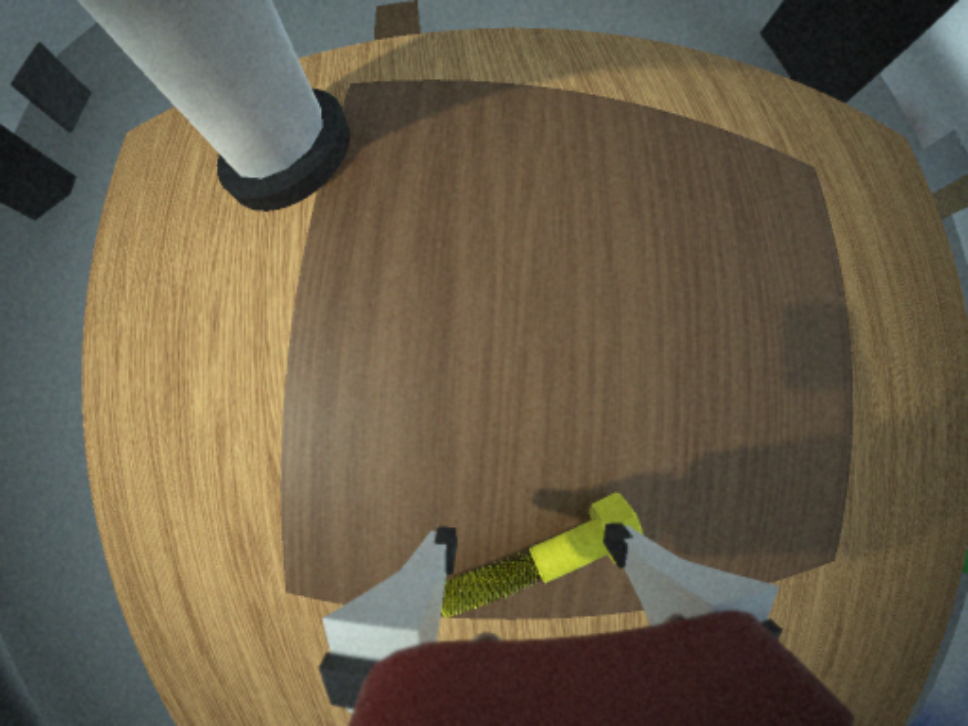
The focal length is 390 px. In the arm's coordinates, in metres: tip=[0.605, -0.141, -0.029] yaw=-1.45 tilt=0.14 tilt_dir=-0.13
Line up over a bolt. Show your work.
Bolt: at (541, 560)
Spot straight below the gripper: (514, 501)
Gap right in the picture ≈ 0.010 m
Gap up in the picture ≈ -0.023 m
Picture right, in the arm's axes = (cos(yaw), sin(yaw)) = (cos(-1.45), sin(-1.45)) = (0.121, -0.993)
Picture up, in the arm's axes = (-sin(yaw), cos(yaw)) = (0.993, 0.121)
Move = gap right × picture right + gap up × picture up = 0.010 × (0.121, -0.993) + (-0.023) × (0.993, 0.121) = (-0.022, -0.013) m
Target = tip + move = (0.605, -0.141) + (-0.022, -0.013) = (0.583, -0.154) m
Length of the move = √((-0.022)² + (-0.013)²) = 0.026 m
Lined up before moving (within 0.02 m)? 0.026 ≥ 0.02, so no
